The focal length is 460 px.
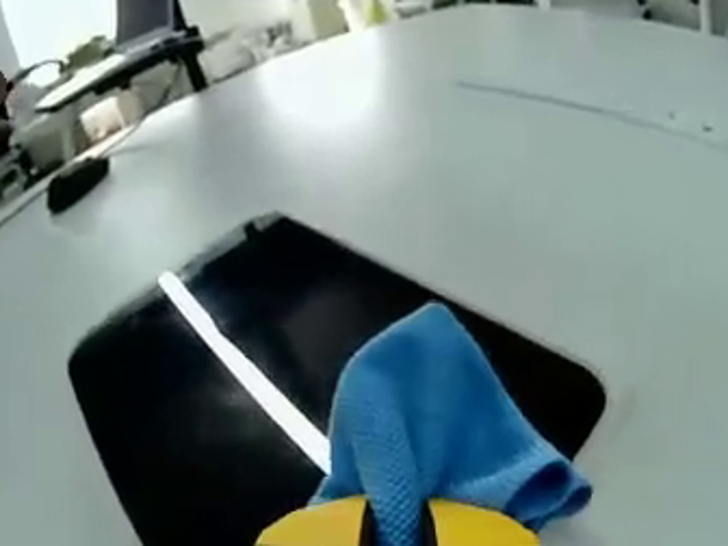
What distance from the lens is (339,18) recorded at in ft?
13.801

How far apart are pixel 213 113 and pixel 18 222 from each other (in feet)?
0.960

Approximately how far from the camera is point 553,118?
33.9cm

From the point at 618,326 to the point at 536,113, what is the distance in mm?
243

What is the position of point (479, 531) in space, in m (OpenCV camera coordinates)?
(0.025, 0.057, 0.087)

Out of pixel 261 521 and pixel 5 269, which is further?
pixel 5 269

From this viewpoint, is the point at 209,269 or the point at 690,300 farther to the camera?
the point at 209,269

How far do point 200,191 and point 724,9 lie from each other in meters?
1.616

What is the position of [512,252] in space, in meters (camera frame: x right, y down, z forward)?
(0.072, -0.010, 0.216)

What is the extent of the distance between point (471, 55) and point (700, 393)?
52.4cm

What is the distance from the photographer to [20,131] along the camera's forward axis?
1.640 metres

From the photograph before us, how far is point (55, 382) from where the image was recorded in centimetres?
20.8

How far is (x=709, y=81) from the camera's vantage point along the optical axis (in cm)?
39.4

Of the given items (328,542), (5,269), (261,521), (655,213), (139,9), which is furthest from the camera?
(139,9)

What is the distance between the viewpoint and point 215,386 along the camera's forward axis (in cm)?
18.1

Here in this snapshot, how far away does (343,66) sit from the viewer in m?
0.597

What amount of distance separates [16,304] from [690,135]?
554 millimetres

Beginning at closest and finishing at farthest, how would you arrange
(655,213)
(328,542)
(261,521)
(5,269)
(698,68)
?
1. (328,542)
2. (261,521)
3. (655,213)
4. (5,269)
5. (698,68)

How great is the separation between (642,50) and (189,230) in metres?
0.618

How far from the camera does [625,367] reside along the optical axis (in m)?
0.151

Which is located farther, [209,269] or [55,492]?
[209,269]

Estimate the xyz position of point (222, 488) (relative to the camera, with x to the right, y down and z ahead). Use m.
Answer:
(-0.050, 0.075, 0.143)

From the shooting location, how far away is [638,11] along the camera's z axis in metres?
1.474
